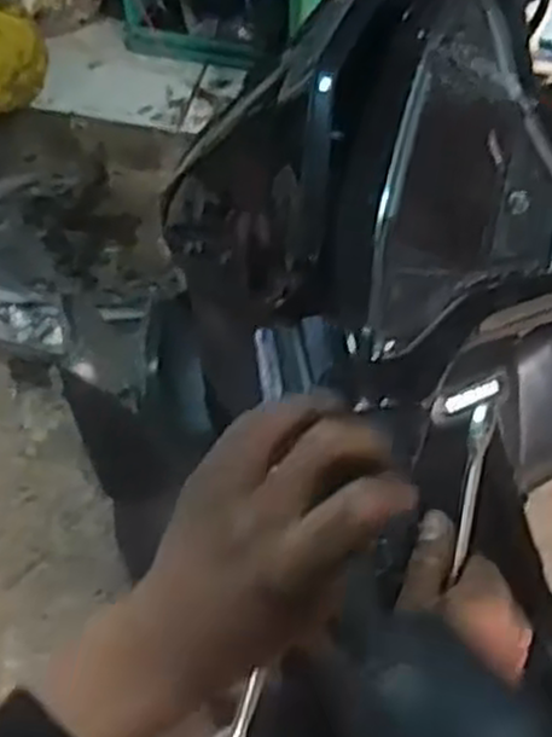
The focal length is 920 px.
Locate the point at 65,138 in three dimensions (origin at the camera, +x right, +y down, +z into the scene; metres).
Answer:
(-0.428, -0.475, 1.933)

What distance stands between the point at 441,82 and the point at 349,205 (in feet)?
0.289

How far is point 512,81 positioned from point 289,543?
32.8 cm

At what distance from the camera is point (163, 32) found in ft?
6.254

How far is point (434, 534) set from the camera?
469 mm

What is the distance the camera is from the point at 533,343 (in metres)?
0.915

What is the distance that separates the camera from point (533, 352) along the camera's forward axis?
918 millimetres

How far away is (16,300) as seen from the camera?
1610mm

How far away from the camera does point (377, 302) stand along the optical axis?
0.476 metres

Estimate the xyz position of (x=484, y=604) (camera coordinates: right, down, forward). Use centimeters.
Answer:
(10.1, 11.3, 43.7)

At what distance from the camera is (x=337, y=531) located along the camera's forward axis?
34.0 centimetres

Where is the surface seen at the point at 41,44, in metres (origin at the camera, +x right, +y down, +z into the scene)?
(-0.476, -0.667, 1.930)

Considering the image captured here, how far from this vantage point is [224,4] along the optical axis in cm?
187.1

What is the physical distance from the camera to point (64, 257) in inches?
62.44

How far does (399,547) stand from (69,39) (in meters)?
1.773
